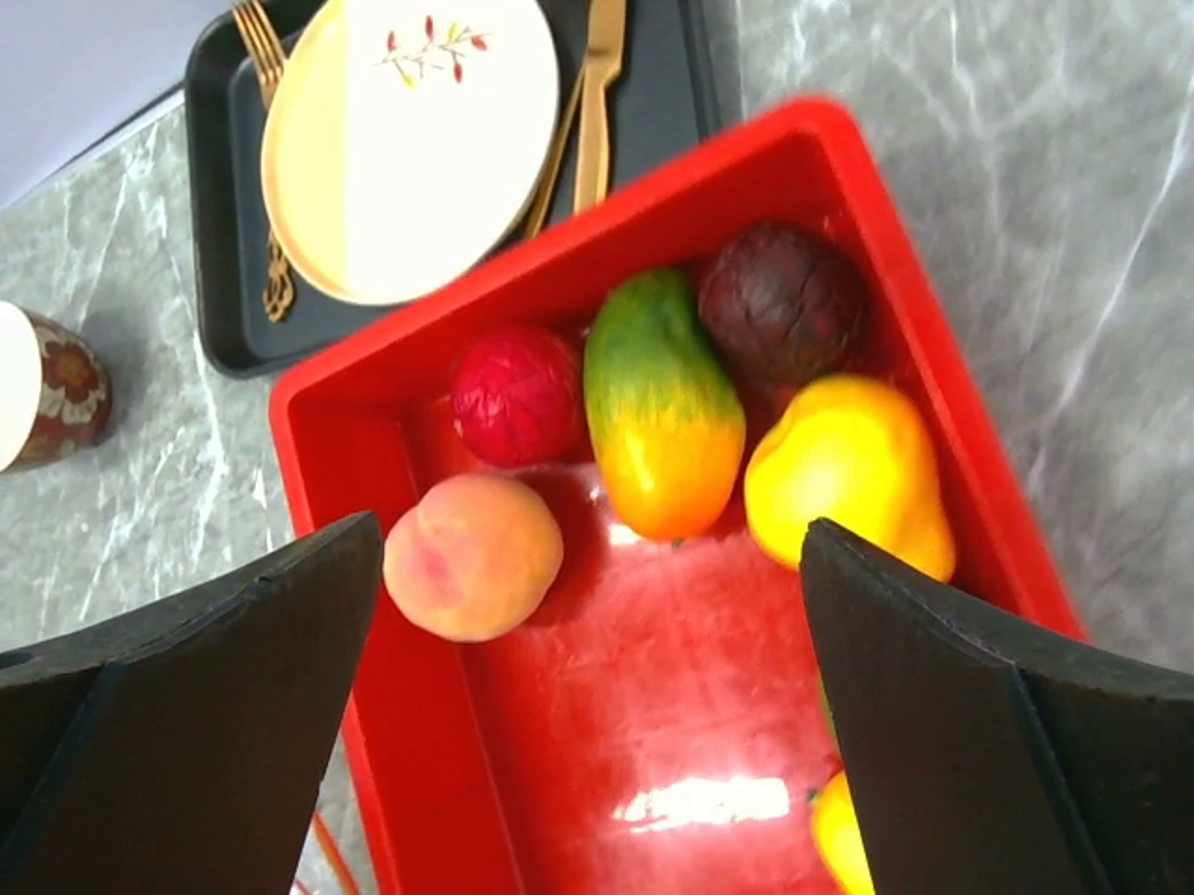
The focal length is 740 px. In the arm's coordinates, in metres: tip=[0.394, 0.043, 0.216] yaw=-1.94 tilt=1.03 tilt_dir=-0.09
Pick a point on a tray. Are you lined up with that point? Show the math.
Tray: at (665, 103)
Where the gripper would land if lowered vertically: (757, 524)
Error right in the image: about -0.056 m
Error up in the image: about 0.210 m
Image right, in the arm's axes = (cos(yaw), sin(yaw)) = (cos(-1.94), sin(-1.94)) = (-0.361, -0.933)
Image up, in the arm's axes = (-sin(yaw), cos(yaw)) = (0.933, -0.361)
Move = error right * image right + error up * image up = -0.056 * (-0.361, -0.933) + 0.210 * (0.933, -0.361) = (0.216, -0.024) m
New position = tip + move = (0.394, 0.043) + (0.216, -0.024) = (0.610, 0.019) m
Length of the move = sqrt(0.216^2 + (-0.024)^2) = 0.217 m
Lined up (within 0.02 m)? 0.217 >= 0.02, so no
